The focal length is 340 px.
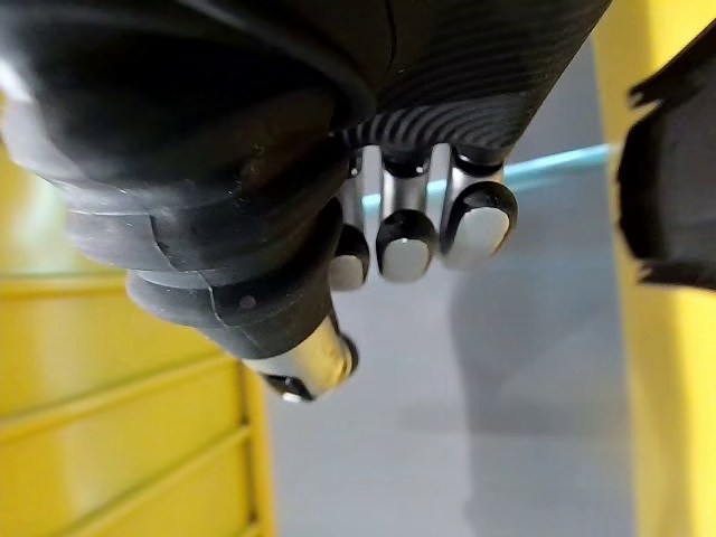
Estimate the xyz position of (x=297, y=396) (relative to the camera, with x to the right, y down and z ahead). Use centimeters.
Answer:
(-2.0, 4.5, 13.3)

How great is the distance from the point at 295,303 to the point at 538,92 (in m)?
0.078

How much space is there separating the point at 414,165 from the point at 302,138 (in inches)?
2.79

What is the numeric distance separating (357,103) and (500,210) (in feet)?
0.219

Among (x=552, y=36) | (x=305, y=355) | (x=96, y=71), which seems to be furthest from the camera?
(x=305, y=355)

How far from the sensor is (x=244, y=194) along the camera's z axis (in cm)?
5.9

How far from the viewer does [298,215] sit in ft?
0.225

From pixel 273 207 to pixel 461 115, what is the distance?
5.4 cm

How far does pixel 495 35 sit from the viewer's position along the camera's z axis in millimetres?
64

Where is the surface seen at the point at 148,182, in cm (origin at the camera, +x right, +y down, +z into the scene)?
(-3.0, -1.5, 5.1)

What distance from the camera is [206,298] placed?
73 millimetres

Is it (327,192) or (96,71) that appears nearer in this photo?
(96,71)

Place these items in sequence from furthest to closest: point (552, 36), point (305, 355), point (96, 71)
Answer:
point (305, 355) > point (552, 36) > point (96, 71)

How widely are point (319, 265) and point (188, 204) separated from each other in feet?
0.109

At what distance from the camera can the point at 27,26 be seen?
0.037 meters

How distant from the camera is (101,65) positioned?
4.1 centimetres

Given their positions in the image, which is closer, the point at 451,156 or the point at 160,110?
the point at 160,110

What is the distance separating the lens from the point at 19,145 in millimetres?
45

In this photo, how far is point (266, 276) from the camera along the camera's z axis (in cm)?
7.4

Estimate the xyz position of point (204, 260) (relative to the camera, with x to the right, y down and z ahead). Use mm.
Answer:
(-28, -4, 65)

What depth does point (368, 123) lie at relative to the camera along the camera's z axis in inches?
3.38
